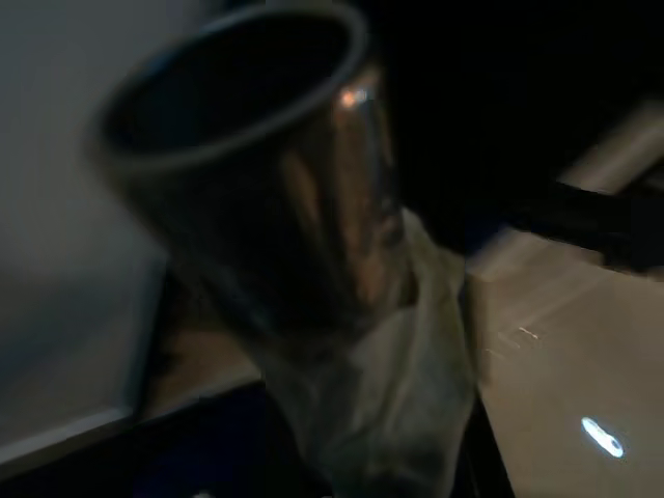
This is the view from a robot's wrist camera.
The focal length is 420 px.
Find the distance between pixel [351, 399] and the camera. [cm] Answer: 7.2 cm
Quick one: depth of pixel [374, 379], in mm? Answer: 71 mm
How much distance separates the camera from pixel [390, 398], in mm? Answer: 70 mm
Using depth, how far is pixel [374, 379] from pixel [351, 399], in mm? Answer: 5 mm
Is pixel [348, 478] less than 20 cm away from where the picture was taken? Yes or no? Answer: Yes
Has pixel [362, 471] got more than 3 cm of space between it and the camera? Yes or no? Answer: Yes
